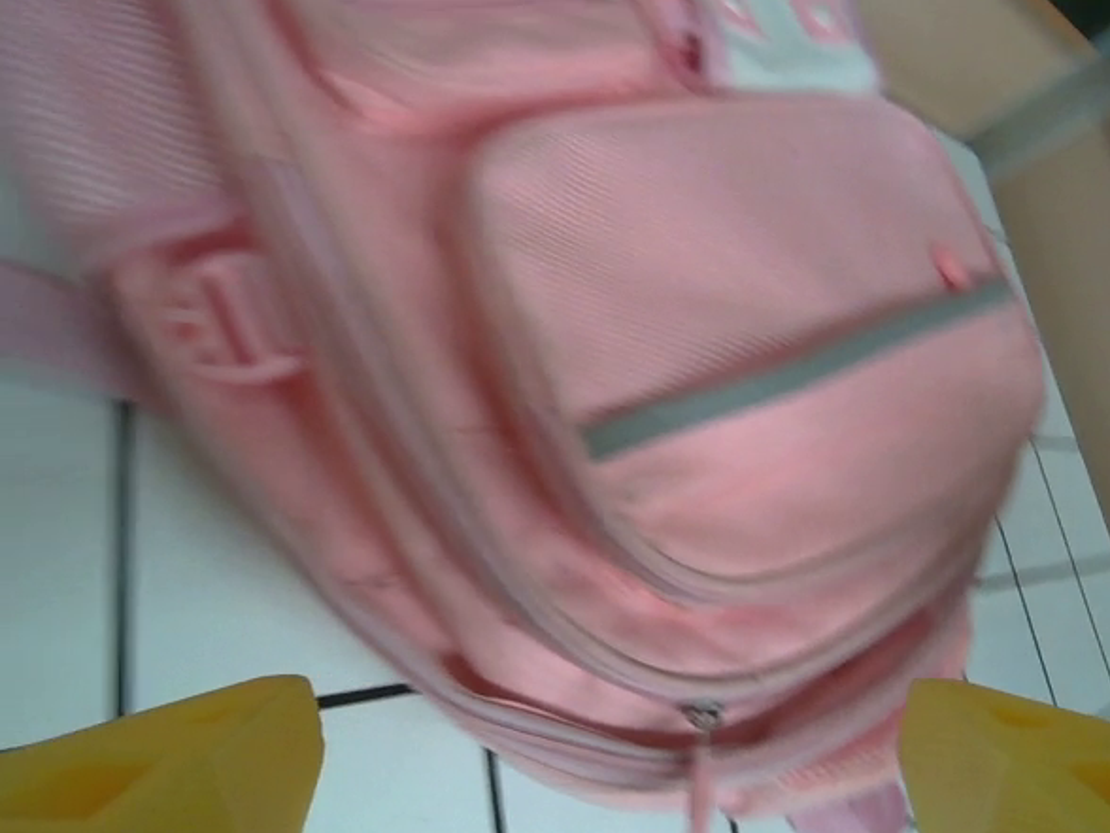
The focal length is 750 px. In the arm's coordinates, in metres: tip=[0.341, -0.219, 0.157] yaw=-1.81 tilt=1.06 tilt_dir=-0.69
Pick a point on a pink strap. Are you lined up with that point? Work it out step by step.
Pink strap: at (57, 323)
Spot straight below the gripper: (269, 752)
Gap right in the picture ≈ -0.075 m
Gap up in the picture ≈ 0.101 m
Picture right, in the arm's axes = (cos(yaw), sin(yaw)) = (cos(-1.81), sin(-1.81)) = (-0.237, -0.972)
Picture up, in the arm's axes = (-sin(yaw), cos(yaw)) = (0.972, -0.237)
Move = gap right × picture right + gap up × picture up = -0.075 × (-0.237, -0.972) + 0.101 × (0.972, -0.237) = (0.116, 0.049) m
Target = tip + move = (0.341, -0.219) + (0.116, 0.049) = (0.457, -0.170) m
Distance to move = √(0.116² + 0.049²) = 0.126 m
Lined up (within 0.02 m)? 0.126 ≥ 0.02, so no
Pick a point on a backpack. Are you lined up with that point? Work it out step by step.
Backpack: at (597, 333)
Spot straight below the gripper: (269, 752)
Gap right in the picture ≈ 0.033 m
Gap up in the picture ≈ 0.093 m
Picture right, in the arm's axes = (cos(yaw), sin(yaw)) = (cos(-1.81), sin(-1.81)) = (-0.237, -0.972)
Picture up, in the arm's axes = (-sin(yaw), cos(yaw)) = (0.972, -0.237)
Move = gap right × picture right + gap up × picture up = 0.033 × (-0.237, -0.972) + 0.093 × (0.972, -0.237) = (0.083, -0.054) m
Target = tip + move = (0.341, -0.219) + (0.083, -0.054) = (0.424, -0.273) m
Distance to move = √(0.083² + (-0.054)²) = 0.099 m
Lined up (within 0.02 m)? 0.099 ≥ 0.02, so no
